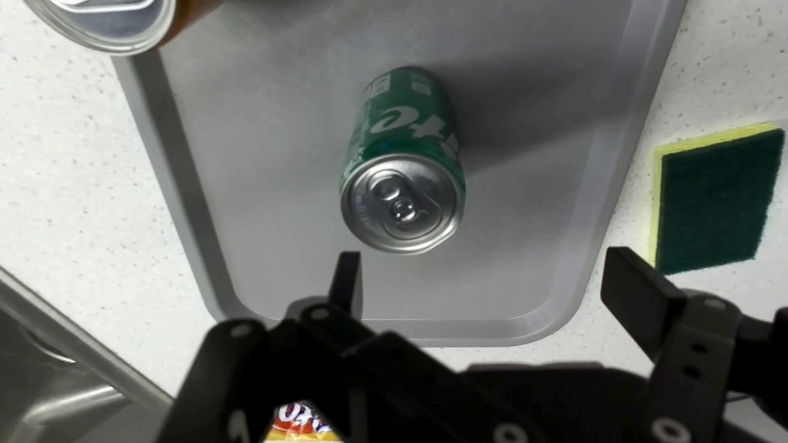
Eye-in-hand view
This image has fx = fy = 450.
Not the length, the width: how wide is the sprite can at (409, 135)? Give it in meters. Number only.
0.049
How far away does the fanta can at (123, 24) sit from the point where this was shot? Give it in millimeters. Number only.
152
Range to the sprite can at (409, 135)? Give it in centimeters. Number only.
19.1
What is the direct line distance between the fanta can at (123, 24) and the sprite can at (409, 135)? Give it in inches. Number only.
4.3
